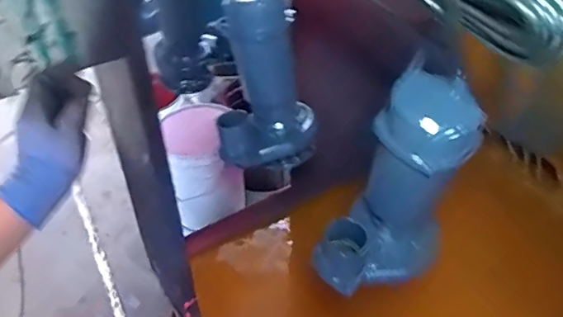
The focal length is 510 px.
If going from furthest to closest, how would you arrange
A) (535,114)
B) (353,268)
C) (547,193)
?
(547,193), (535,114), (353,268)

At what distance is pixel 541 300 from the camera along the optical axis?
5.754 feet

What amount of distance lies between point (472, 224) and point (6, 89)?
6.451 feet

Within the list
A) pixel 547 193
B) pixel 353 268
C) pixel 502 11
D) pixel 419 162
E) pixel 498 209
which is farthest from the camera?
pixel 498 209

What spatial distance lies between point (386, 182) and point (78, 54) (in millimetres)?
547

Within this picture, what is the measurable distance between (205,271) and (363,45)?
110.8 cm

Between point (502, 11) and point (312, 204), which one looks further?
point (312, 204)

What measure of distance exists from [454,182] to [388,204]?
1.502m

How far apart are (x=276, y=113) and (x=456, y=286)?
141.7 cm

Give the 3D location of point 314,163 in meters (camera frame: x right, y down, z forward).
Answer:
(0.112, 0.018, 1.714)

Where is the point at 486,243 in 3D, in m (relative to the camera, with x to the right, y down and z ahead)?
(0.844, 0.348, 2.110)

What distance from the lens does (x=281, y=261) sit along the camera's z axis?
1913 millimetres

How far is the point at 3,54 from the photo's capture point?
28.01 inches

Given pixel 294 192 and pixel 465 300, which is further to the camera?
pixel 465 300

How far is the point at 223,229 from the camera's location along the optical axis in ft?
5.341

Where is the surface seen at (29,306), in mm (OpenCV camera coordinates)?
(-1003, 589, 2039)

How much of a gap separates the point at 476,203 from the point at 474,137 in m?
1.632

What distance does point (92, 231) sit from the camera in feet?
4.874

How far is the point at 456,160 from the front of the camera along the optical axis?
2.377 feet

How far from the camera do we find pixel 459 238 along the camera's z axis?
2261mm

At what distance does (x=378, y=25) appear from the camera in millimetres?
1610

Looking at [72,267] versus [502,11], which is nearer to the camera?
[502,11]

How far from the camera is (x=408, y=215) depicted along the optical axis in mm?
905
